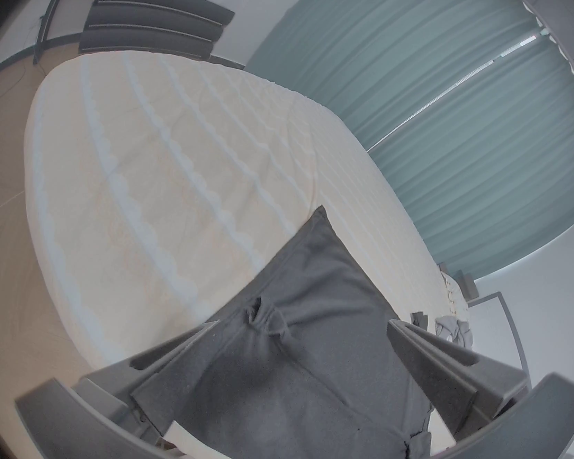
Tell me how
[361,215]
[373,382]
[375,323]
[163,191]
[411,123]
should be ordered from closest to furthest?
[163,191] → [373,382] → [375,323] → [361,215] → [411,123]

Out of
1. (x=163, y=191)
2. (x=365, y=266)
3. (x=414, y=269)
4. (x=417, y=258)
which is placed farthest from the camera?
(x=417, y=258)

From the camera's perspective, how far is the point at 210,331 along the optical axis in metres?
0.082

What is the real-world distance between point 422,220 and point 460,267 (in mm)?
725

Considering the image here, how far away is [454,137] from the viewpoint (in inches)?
38.37

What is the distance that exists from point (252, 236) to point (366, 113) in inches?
64.90

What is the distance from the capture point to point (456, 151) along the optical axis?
100.5 cm

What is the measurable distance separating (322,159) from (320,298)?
14.62 inches

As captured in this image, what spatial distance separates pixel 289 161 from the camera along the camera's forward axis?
33.4 cm

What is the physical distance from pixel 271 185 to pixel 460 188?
1701 millimetres

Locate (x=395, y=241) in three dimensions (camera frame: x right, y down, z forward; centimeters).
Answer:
(36.6, 3.9, 54.2)

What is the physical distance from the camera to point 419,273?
58.6 cm

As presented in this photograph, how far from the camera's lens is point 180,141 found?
19.3 cm

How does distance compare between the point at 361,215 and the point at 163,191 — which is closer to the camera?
the point at 163,191

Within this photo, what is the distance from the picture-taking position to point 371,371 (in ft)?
0.649

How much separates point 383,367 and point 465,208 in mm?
1709

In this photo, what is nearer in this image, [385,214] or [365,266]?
[365,266]

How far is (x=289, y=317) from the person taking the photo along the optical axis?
0.550 ft

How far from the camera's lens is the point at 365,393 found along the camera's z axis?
0.566 ft

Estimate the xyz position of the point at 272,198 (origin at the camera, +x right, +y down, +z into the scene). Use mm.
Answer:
(-20, -43, 251)

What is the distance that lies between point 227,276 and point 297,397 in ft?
0.443

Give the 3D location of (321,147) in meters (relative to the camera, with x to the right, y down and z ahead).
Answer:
(0.098, -0.241, 0.499)
